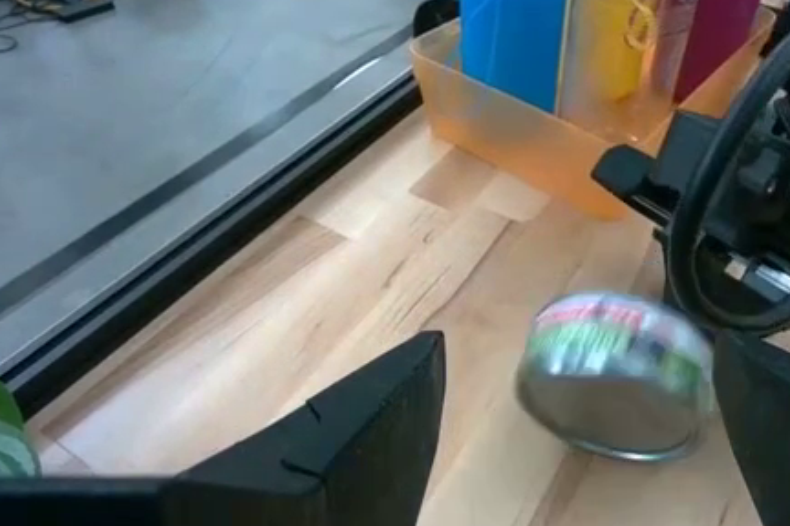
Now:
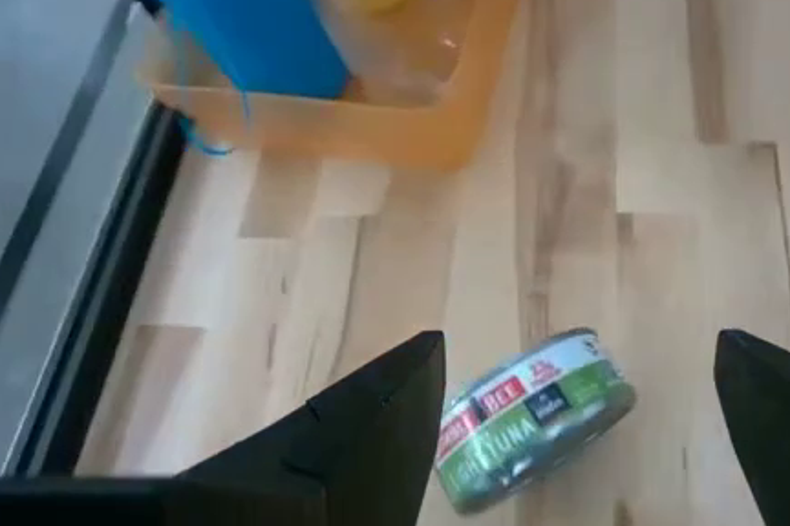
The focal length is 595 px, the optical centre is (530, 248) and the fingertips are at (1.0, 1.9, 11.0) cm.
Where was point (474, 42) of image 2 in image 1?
[670, 126]
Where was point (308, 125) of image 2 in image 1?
[506, 136]
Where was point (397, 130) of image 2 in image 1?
[582, 160]
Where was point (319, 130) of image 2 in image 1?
[511, 144]
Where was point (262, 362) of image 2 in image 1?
[380, 282]
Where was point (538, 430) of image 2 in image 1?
[623, 357]
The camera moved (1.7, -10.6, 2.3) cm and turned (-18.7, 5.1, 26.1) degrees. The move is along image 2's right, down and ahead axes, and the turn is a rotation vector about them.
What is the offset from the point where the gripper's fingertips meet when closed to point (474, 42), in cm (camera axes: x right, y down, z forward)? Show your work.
Same point in image 1: (670, 126)
Lens distortion: small
Without the rotation = (670, 126) rotated by (18.7, -5.1, -26.1) degrees = (509, -136)
Disparity in y = -136 − 42 = -178 px
Pixels from centre = -136 − 248 = -384 px
Depth = (focal length × move down − pixels from centre × move ahead) / disparity = (595 × (-10.6) − (-384) × 2.3) / (-178) = (-6307 − (-883.2)) / (-178) = -5423.8 / (-178) = 30.5 cm
Right of the camera = (x − centre x) × depth / focal length = (474 − 530) × 30.5 / 595 = -2.9 cm
Down from the camera = (y − centre y) × depth / focal length = (42 − 248) × 30.5 / 595 = -10.6 cm
Offset = (right, down, depth) − fingertips = (-2.9, -10.6, 30.5) − (1.0, 1.9, 11.0) = (-3.9, -12.5, 19.5) cm
Would the fingertips close on that exact spot? no
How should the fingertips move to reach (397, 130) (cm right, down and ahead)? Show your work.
Same point in image 1: (582, 160)
Lens distortion: small
Without the rotation = (582, 160) rotated by (18.7, -5.1, -26.1) degrees = (437, -53)
Disparity in y = -53 − 130 = -183 px
Pixels from centre = -53 − 248 = -301 px
Depth = (focal length × move down − pixels from centre × move ahead) / disparity = (595 × (-10.6) − (-301) × 2.3) / (-183) = (-6307 − (-692.3)) / (-183) = -5614.7 / (-183) = 30.7 cm
Right of the camera = (x − centre x) × depth / focal length = (397 − 530) × 30.7 / 595 = -6.9 cm
Down from the camera = (y − centre y) × depth / focal length = (130 − 248) × 30.7 / 595 = -6.1 cm
Offset = (right, down, depth) − fingertips = (-6.9, -6.1, 30.7) − (1.0, 1.9, 11.0) = (-7.9, -8.0, 19.7) cm
Would the fingertips close on that exact spot? no
